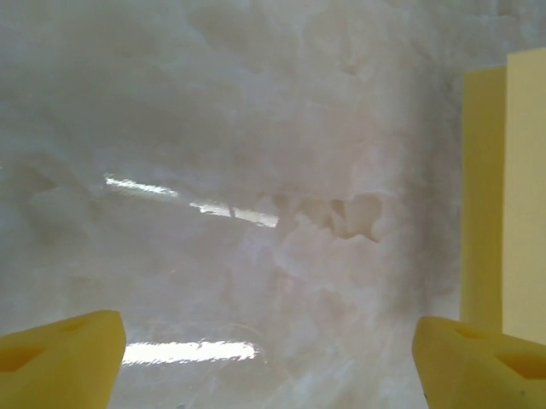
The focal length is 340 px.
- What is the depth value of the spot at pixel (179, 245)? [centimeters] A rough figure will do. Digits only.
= 14
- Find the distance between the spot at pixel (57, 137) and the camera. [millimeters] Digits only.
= 109
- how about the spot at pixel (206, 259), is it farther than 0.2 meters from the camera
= No
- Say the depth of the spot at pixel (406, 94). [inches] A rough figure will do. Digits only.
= 8
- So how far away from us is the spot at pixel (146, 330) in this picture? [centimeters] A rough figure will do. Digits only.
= 13
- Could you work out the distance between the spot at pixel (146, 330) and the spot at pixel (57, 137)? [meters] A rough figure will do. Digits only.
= 0.08
